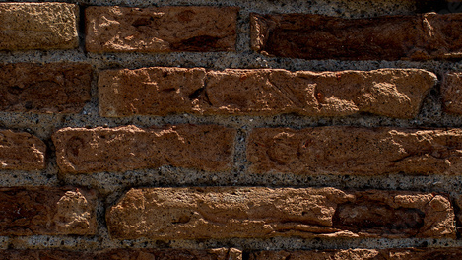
i need the depth for the tan brick located at (x=275, y=214)
No need to be exact. Say it as you would aloud. -> Thirty inches
How far is the red brick located at (x=264, y=91) to point (x=436, y=121)? No need to be exact. Say it as you would aloud. -> Six inches
The red brick located at (x=264, y=91): less than 40 inches from camera? Return a boolean. -> True
What distance is there between point (x=220, y=224) and point (x=282, y=169)? No need to be exact. Say it as you would aloud. -> Three inches
Give me the range from the camera to point (x=282, y=169). No need to be exact. Say it as you would aloud. -> Thirty inches
Report the depth value at point (x=436, y=121). No need to be exact. Say it as you would aloud. -> Thirty inches
How far from the camera would you say point (x=295, y=0) is? No need to be exact. Say it as you would aloud. -> Thirty inches
